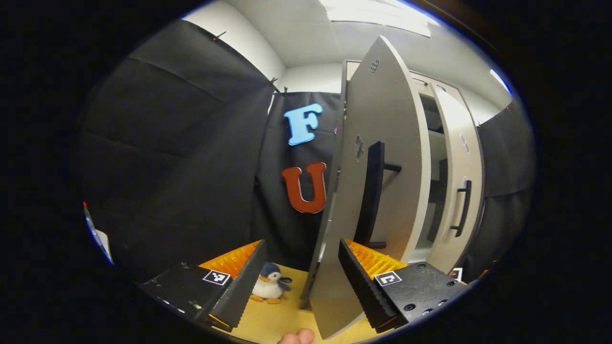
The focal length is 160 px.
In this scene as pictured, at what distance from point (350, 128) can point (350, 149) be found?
0.209ft

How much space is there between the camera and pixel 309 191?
92.1cm

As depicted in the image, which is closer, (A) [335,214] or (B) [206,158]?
(A) [335,214]

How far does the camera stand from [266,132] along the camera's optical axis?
976mm

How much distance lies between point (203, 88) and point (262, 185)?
2.328 ft

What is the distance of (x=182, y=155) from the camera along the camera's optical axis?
18.39 inches

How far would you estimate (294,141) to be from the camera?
0.976 meters

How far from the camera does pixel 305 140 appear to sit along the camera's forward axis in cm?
96.6

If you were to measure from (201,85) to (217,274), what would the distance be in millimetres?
766

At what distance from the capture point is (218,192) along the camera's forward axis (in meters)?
0.654

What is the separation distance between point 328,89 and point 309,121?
914mm

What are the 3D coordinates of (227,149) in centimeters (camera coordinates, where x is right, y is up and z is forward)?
(-39.5, 14.3, 69.2)

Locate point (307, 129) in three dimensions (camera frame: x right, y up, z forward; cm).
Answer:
(1.1, 33.4, 97.2)

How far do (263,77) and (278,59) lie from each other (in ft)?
3.752

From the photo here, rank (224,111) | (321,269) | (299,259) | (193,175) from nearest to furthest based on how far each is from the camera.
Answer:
(321,269)
(193,175)
(224,111)
(299,259)

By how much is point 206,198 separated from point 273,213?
44.3cm

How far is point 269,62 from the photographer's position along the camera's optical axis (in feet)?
4.383

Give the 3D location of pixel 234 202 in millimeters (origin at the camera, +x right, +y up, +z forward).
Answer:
(-387, -178, 757)

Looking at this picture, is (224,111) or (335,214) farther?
(224,111)

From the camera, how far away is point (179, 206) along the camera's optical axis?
0.459m

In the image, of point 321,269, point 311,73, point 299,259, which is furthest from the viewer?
point 311,73

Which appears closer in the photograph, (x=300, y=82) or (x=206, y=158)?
(x=206, y=158)

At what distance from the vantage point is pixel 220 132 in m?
0.633
